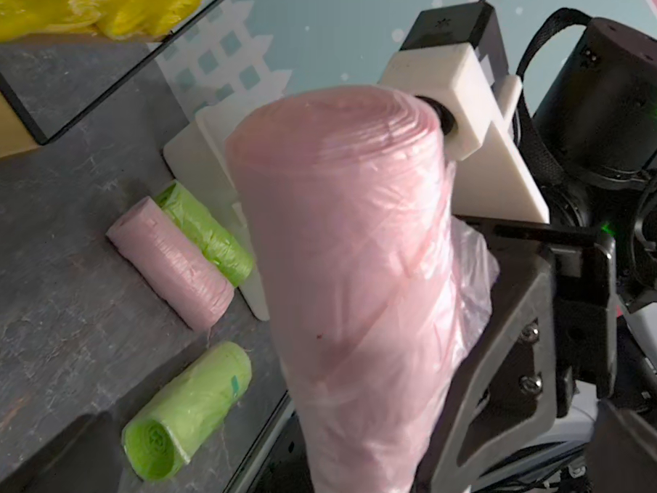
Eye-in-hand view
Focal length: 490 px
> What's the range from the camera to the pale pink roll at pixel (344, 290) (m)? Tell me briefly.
About 0.11 m.
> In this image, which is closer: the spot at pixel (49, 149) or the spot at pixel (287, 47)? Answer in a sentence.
The nearer one is the spot at pixel (49, 149).
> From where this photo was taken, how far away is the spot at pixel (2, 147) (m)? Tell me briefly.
Roughly 0.41 m.
